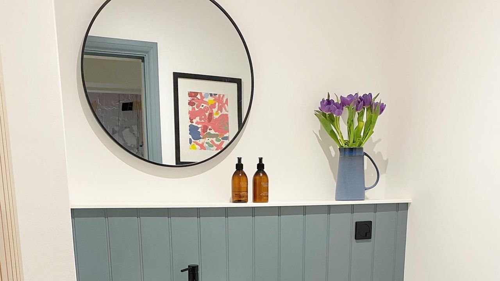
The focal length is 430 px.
- is the amber soap bottle at [239, 184] over 0.1m wide
(A) No (B) Yes
- A
- Edge to edge, how wide is the blue ceramic jug?
(A) 0.10m (B) 0.18m
- B
- Let's figure out how wide the second amber bottle at [261, 184] is.
(A) 0.04m (B) 0.01m (C) 0.02m (D) 0.06m
- D
- Can you estimate how long the second amber bottle at [261, 184] is?
(A) 0.10m (B) 0.19m (C) 0.37m (D) 0.05m
- B
- What's the camera depth reading for the second amber bottle at [261, 184]?
(A) 0.89m (B) 1.77m
- B
- larger object among the amber soap bottle at [239, 184] and the white shelf ledge?
(A) the white shelf ledge (B) the amber soap bottle
- A
